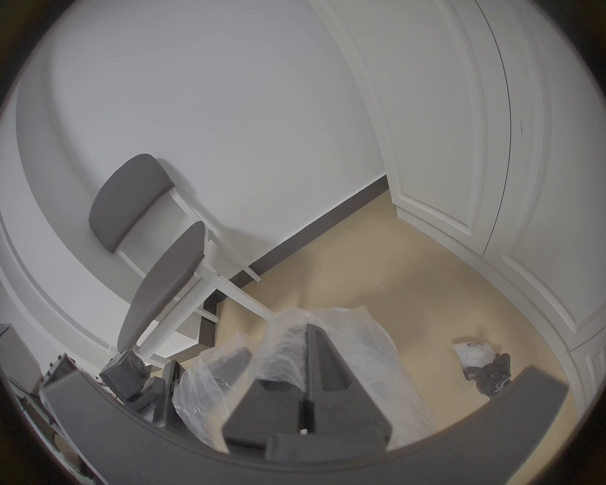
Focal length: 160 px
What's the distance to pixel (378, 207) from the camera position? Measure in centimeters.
77.5cm.
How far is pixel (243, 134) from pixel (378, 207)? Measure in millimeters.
697mm.
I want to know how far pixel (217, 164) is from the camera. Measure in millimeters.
538mm.
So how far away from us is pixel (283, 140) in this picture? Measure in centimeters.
56.7cm.
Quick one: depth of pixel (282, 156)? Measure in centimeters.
60.0cm.
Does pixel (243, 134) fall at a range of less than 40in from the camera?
Yes.
